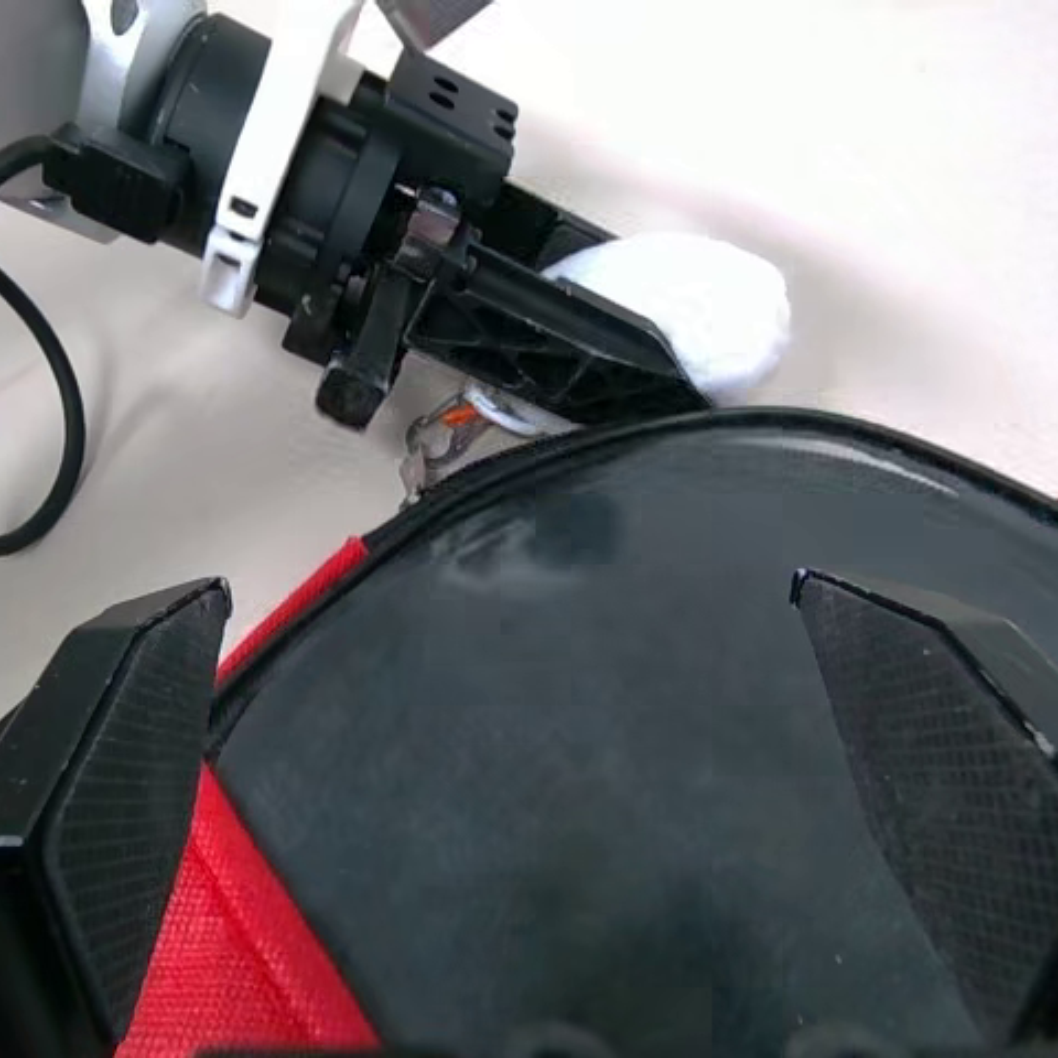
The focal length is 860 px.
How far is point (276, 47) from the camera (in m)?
0.163
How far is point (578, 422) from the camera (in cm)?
20.3
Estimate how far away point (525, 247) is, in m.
0.226
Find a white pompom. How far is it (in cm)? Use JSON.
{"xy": [717, 298], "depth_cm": 19.8}
